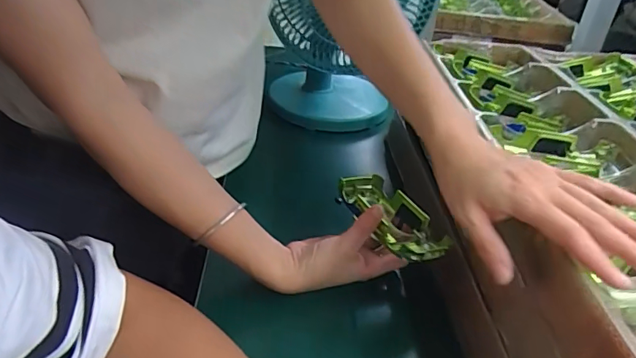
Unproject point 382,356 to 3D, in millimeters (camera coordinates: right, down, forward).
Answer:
(63, 174, 474)

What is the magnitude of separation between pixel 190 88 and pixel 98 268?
6.78 inches

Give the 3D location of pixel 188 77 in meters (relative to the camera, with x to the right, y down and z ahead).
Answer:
(-0.112, -0.087, 0.418)

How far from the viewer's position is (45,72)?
34.7cm

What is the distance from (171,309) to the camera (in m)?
0.362

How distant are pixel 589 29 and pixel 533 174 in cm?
80.3

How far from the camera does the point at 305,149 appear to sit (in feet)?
2.469

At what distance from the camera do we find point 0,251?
26.0 centimetres

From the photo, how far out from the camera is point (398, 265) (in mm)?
457

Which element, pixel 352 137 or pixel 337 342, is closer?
pixel 337 342

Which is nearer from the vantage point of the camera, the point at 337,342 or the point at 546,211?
the point at 546,211

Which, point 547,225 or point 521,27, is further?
point 521,27

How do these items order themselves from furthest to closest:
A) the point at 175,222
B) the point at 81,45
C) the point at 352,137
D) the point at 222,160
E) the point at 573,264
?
1. the point at 352,137
2. the point at 222,160
3. the point at 175,222
4. the point at 81,45
5. the point at 573,264

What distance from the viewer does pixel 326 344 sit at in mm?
479

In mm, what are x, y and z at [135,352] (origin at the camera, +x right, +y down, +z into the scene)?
(-126, 119, 333)

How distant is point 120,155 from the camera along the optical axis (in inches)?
14.97

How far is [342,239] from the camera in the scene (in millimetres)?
447

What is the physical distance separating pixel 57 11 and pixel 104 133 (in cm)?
9.1

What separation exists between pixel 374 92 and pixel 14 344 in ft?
2.016

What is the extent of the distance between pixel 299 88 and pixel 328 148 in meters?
0.144

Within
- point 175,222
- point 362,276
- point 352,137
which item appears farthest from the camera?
point 352,137

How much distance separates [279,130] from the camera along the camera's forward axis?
0.763 m

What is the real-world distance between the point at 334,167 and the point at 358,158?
3.9 centimetres
